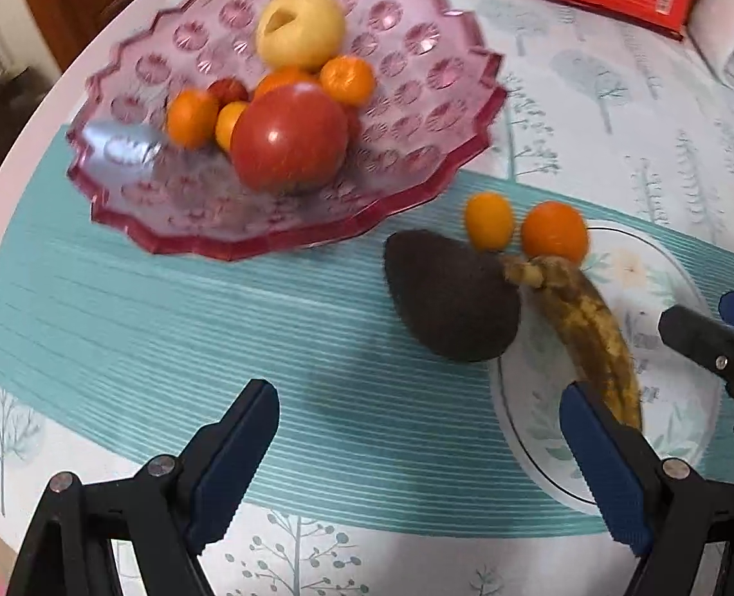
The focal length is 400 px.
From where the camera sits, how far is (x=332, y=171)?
19.8cm

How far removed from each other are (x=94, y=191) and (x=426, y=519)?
246 millimetres

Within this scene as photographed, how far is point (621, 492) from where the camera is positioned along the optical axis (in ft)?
0.22

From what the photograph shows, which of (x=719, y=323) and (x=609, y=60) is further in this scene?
(x=609, y=60)

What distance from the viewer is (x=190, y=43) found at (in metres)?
0.24

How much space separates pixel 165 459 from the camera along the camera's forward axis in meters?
0.08

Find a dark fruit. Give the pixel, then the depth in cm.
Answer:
(449, 304), 17.3 cm

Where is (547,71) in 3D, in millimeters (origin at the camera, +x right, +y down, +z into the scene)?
(166, -216, 302)

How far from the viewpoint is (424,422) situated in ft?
0.67

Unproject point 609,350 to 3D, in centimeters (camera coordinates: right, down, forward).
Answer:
(13.2, 3.0, 18.7)

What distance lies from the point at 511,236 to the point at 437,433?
0.12 m

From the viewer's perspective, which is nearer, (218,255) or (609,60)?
(218,255)

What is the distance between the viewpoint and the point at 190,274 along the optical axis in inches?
8.93

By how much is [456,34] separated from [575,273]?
0.18 meters

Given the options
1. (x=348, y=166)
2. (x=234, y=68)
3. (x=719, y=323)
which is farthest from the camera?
(x=234, y=68)

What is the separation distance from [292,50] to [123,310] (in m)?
0.20

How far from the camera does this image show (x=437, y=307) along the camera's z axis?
176 mm

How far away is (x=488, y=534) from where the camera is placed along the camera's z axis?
18.4cm
